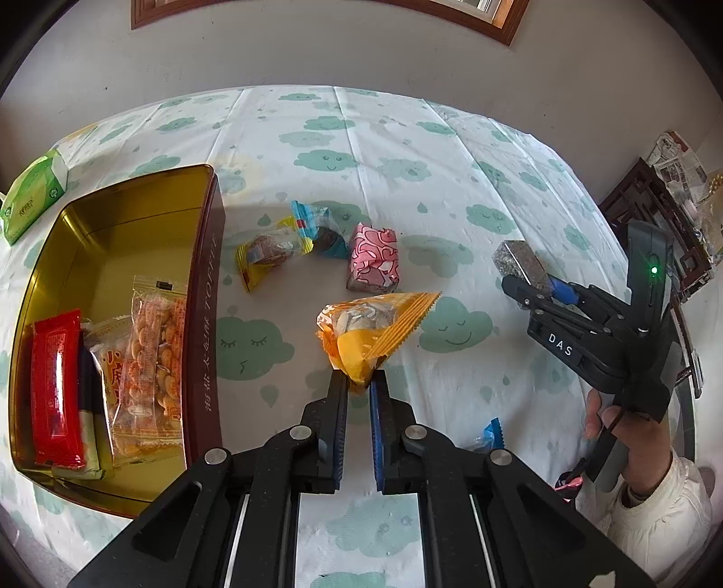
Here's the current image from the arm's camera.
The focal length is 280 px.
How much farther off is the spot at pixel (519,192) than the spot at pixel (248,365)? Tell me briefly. Just about 166 mm.
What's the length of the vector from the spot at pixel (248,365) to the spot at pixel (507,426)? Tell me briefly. roughly 189 mm
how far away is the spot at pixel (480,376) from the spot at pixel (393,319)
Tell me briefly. Best guess: 109 mm.
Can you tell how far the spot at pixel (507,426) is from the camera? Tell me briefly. Somewhere near 175 mm.
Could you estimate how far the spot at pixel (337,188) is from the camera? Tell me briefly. 252 mm or so.
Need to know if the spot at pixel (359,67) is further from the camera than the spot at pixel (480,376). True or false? True.
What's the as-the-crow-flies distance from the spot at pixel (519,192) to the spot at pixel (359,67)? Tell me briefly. Looks like 937 mm.
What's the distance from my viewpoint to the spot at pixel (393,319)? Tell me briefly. Looks like 125 mm.
